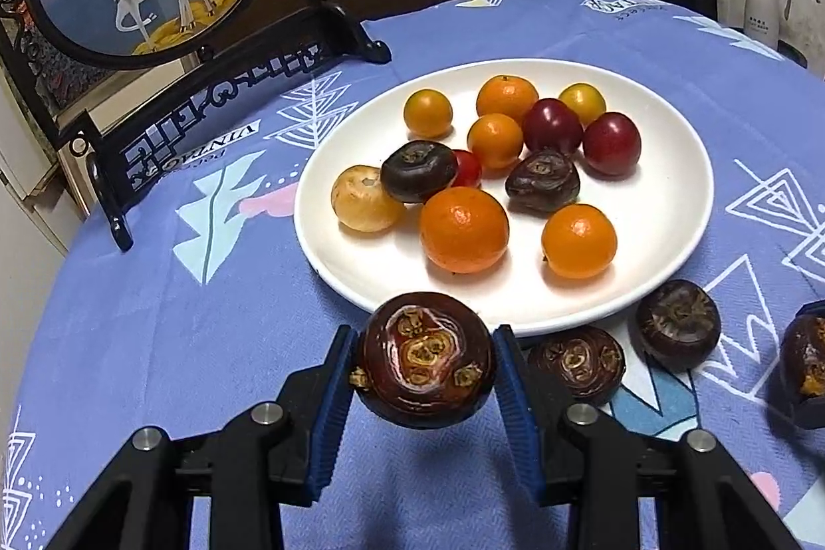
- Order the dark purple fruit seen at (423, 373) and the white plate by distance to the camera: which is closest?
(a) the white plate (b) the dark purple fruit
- (b) the dark purple fruit
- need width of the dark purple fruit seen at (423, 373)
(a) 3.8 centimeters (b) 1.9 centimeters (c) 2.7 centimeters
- (a) 3.8 centimeters
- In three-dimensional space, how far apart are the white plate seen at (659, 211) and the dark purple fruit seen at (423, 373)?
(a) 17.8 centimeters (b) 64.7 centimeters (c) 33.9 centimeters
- (a) 17.8 centimeters
